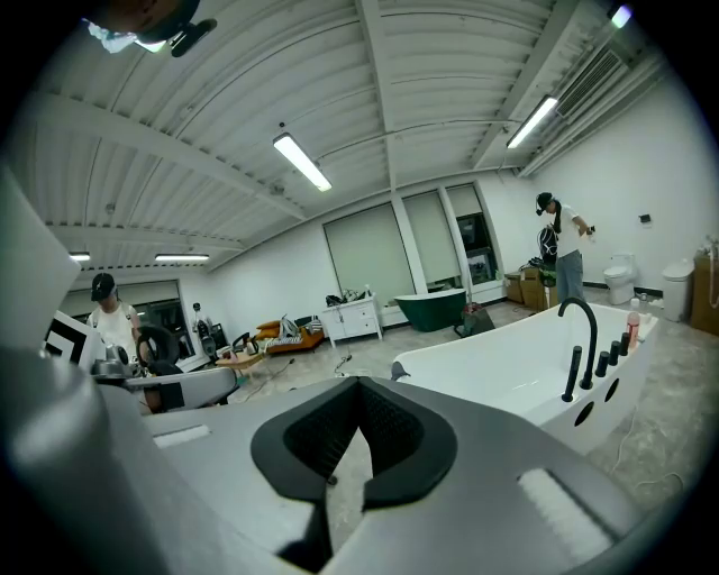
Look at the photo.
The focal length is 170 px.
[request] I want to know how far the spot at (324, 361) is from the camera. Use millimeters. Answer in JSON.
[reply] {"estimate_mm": 2537}
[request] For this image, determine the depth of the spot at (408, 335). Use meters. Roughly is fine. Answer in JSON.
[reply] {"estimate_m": 2.71}
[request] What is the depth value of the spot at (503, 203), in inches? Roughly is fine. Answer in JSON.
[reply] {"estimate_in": 100}
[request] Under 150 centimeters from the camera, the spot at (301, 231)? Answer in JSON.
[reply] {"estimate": false}
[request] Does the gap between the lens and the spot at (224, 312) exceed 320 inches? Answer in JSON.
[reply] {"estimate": false}
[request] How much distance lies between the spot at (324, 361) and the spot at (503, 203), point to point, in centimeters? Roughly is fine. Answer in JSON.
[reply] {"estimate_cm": 447}
